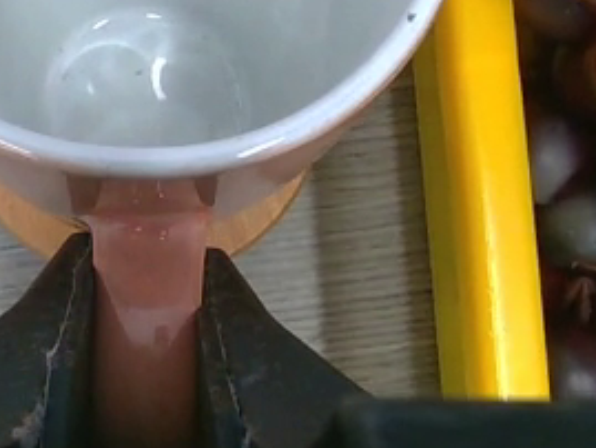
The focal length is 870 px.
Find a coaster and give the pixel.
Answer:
[16, 218]

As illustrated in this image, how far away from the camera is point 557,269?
0.619 feet

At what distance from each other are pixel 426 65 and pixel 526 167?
0.046 meters

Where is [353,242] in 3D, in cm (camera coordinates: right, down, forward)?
(1.3, 0.4, 22.2)

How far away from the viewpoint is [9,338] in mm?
96

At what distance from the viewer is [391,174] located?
0.224 m

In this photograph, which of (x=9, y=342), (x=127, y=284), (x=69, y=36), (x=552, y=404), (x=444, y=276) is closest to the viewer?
(x=552, y=404)

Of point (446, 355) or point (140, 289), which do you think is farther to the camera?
point (446, 355)

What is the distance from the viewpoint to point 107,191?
0.097m

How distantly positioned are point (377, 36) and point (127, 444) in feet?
0.206

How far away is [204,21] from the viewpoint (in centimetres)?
16.3

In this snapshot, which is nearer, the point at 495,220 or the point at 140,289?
the point at 140,289

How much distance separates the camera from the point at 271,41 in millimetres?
152

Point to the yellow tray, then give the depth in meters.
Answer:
(457,187), 0.168 meters

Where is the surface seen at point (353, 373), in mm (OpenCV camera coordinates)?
(13, 36, 221)

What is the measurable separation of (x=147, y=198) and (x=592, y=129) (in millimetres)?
105

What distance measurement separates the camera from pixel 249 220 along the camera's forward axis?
209mm

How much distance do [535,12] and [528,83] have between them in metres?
0.022

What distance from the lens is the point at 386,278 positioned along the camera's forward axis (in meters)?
0.223
